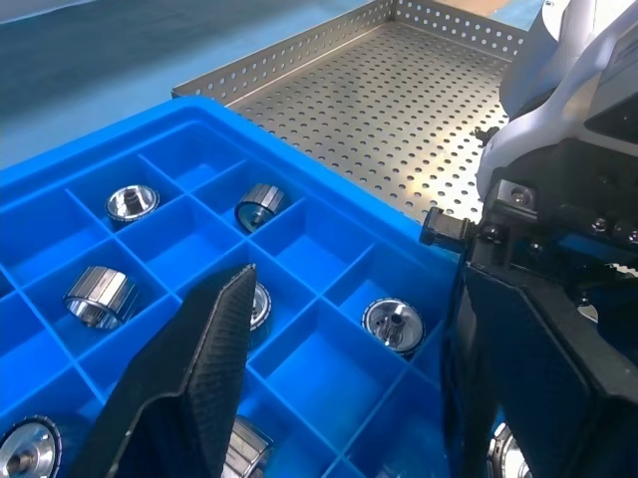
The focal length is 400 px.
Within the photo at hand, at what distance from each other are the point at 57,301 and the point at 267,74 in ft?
1.047

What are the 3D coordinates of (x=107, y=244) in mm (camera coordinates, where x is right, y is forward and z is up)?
(-123, 226, -1)

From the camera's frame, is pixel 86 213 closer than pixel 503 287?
No

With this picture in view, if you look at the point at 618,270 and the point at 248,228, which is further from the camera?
the point at 248,228

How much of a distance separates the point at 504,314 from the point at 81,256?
21.9 centimetres

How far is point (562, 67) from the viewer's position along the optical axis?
0.451 ft

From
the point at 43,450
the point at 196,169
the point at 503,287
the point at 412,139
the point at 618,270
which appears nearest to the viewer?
the point at 503,287

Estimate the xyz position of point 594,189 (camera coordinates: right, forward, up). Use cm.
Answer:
(7.8, 10.8, 1.5)

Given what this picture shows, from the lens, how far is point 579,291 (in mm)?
125

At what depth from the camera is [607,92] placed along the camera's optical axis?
0.092 metres

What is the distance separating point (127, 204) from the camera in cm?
25.8

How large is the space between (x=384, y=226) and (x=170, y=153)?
0.172 m

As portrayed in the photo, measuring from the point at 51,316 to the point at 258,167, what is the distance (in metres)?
0.156

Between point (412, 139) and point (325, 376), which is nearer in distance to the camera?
point (325, 376)

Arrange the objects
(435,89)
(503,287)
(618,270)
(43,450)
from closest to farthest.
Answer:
(503,287)
(618,270)
(43,450)
(435,89)

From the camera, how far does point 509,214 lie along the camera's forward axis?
0.386 feet

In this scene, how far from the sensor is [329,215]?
0.259 m

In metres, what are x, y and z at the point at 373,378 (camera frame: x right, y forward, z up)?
(0.030, 0.214, -0.075)

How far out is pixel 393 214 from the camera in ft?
0.769

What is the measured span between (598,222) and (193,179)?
26.8 cm

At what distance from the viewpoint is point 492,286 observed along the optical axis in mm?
88

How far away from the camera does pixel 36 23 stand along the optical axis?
1.626ft

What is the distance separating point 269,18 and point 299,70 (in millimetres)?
155
